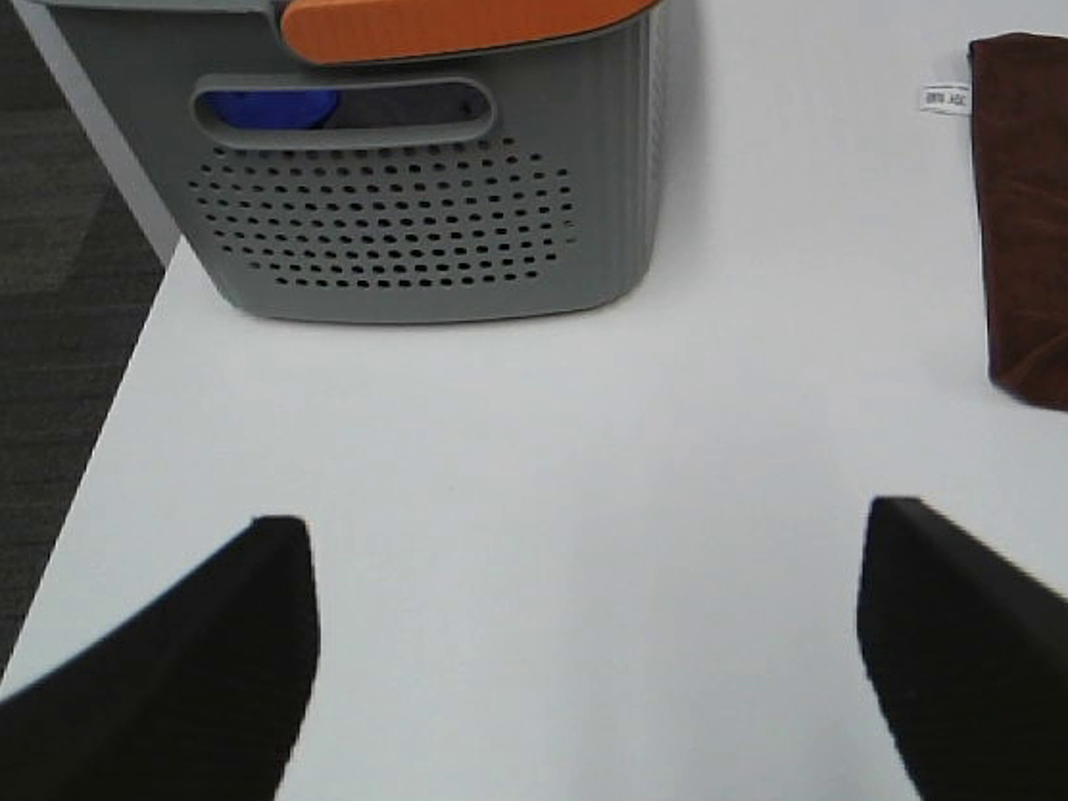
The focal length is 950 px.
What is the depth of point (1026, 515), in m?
0.391
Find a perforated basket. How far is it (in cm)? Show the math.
Location: (515, 208)
Edge pixels: (112, 114), (659, 114)
Span in the image = 659 − 112 = 547 px
Physical span ≈ 22.9 cm
Distance = focal length × physical span / span in the image = 950 × 22.9 / 547 = 39.8 cm
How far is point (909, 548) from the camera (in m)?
0.105
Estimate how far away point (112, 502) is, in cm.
43.5
